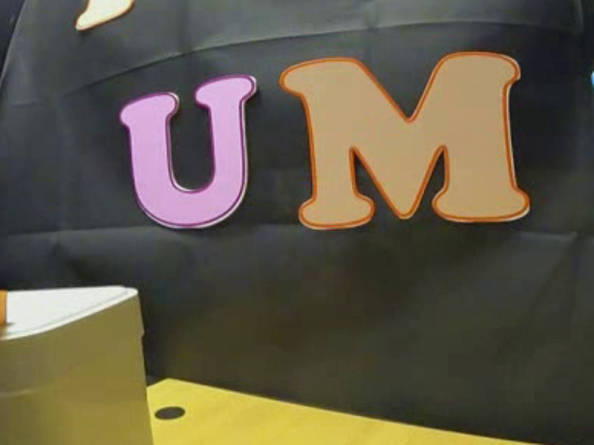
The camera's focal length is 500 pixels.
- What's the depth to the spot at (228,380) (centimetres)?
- around 84.6 centimetres
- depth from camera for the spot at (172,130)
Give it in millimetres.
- around 894 millimetres
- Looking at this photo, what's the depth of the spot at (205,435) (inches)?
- around 25.7 inches
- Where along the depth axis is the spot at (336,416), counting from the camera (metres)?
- around 0.711 metres
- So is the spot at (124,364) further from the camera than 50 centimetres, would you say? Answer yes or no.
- no
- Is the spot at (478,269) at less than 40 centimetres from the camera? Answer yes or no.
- no
